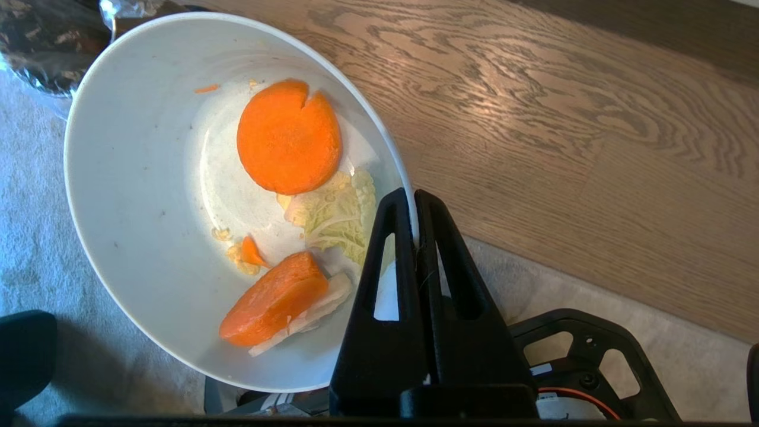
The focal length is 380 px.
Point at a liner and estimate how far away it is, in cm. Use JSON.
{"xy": [53, 35], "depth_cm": 56.6}
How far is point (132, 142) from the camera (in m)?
0.14
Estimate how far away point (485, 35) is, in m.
0.69
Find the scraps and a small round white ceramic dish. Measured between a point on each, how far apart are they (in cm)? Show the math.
Scraps: at (289, 138), depth ≈ 14.2 cm
Small round white ceramic dish: at (154, 196), depth ≈ 15.0 cm
Gap in the image plane ≈ 6.0 cm
Depth gap = 15.0 - 14.2 = 0.8 cm
Total distance = √(gap in the image plane² + depth gap²) = √(6.0² + 0.8²) = 6.1 cm
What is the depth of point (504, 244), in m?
0.76
